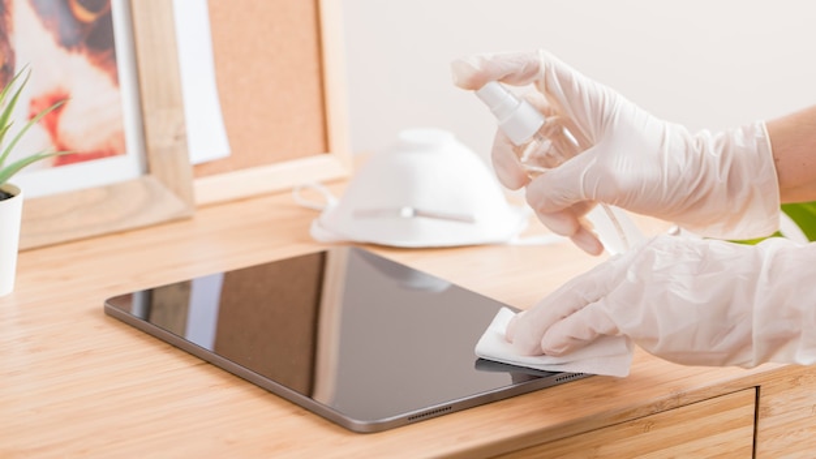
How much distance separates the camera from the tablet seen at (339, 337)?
Around 1166mm
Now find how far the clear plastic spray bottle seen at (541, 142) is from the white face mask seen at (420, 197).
Around 153mm
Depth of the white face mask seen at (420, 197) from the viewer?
Around 1382mm
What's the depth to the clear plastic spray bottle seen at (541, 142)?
Around 1254mm
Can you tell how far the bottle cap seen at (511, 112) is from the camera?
Around 1191mm
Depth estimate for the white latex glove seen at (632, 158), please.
Around 1209mm
